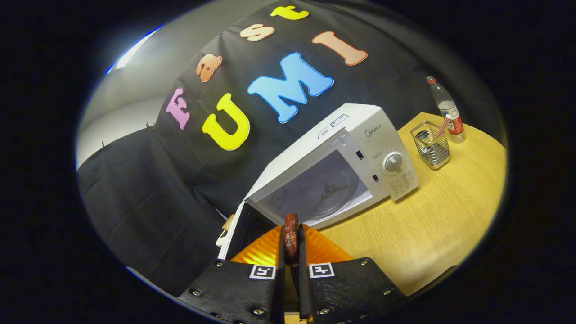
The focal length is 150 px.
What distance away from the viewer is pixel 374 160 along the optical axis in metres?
0.232

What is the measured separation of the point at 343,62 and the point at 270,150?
63.7cm

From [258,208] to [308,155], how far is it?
212 millimetres

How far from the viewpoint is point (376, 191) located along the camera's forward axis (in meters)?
0.278

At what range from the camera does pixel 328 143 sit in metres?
0.248

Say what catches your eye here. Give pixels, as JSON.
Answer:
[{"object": "wire mesh holder", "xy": [432, 146]}, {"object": "pale wooden table", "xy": [450, 225]}, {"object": "clear plastic bottle", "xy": [445, 108]}]

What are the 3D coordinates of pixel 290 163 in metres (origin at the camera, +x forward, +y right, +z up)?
(0.306, -0.004, 0.010)

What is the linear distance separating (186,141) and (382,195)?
1.153 m

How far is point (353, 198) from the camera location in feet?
1.183

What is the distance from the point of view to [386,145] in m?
0.213

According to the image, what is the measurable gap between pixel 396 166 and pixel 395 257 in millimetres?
201

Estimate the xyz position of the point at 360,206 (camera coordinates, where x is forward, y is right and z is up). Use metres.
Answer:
(0.330, 0.170, -0.110)

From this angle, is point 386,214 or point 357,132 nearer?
point 357,132

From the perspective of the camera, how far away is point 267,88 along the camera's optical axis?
2.025 feet

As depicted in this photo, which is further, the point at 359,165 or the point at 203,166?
the point at 203,166

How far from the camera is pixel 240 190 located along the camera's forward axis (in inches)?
35.18

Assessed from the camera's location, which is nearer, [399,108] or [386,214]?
[386,214]

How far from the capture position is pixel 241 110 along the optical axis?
69.1cm
